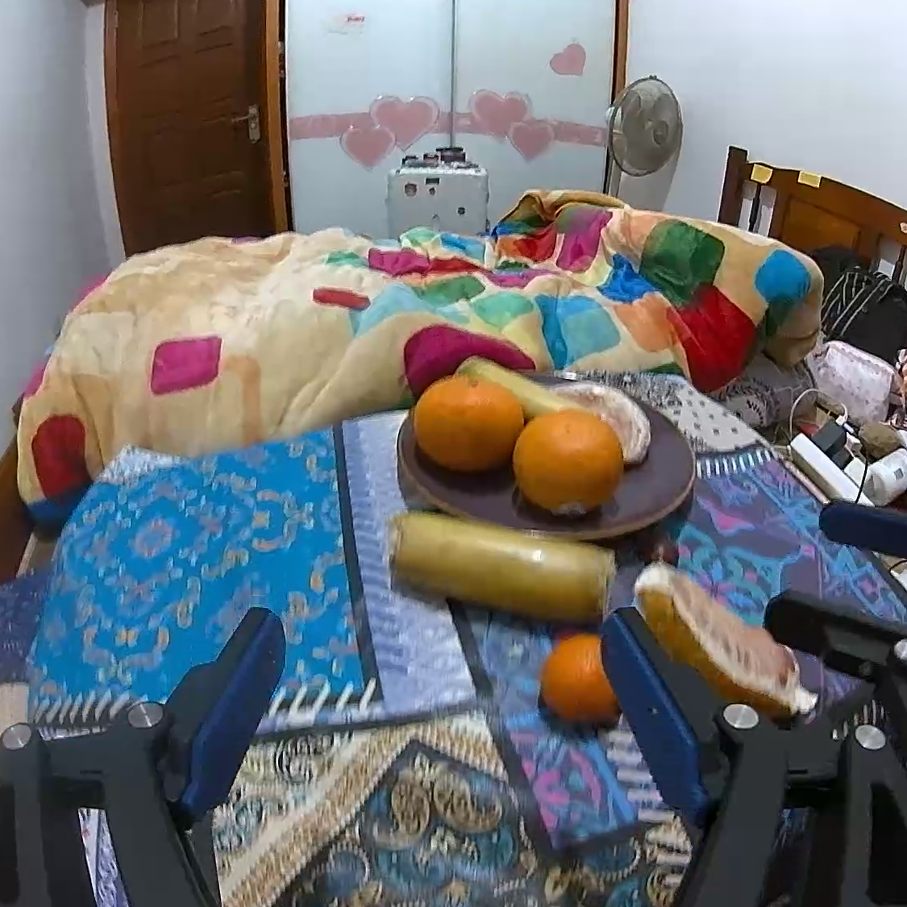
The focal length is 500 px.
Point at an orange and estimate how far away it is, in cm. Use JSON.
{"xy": [467, 421], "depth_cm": 28.0}
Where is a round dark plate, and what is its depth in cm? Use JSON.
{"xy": [655, 486], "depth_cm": 28.7}
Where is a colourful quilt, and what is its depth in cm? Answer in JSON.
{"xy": [211, 344], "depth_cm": 53.5}
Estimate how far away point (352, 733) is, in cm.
18.1
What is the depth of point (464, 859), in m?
0.140
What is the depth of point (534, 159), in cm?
181.7
